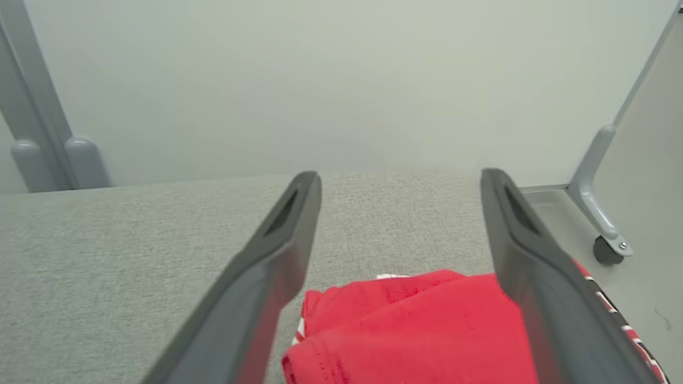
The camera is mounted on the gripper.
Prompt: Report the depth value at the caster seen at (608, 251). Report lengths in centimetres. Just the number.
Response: 82.0

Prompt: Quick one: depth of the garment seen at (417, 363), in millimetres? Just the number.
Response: 203

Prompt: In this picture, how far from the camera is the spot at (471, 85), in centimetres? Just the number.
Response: 65.2

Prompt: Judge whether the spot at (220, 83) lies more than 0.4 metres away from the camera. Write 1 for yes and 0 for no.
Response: 1

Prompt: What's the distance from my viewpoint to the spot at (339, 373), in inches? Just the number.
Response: 7.6

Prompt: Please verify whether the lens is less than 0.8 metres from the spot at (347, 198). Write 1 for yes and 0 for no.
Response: 1

